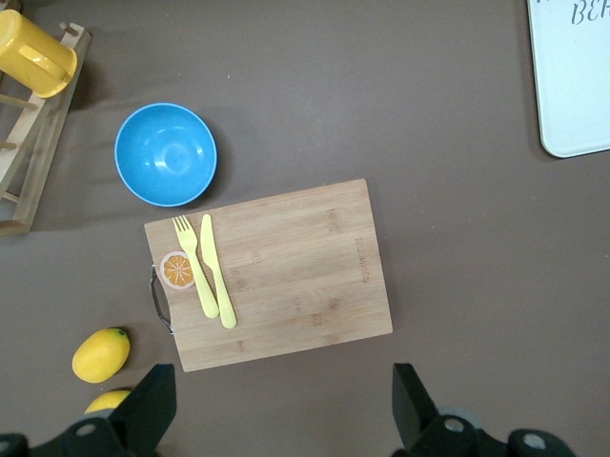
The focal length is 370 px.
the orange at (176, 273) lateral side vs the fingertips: left
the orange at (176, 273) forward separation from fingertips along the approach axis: 0.38m
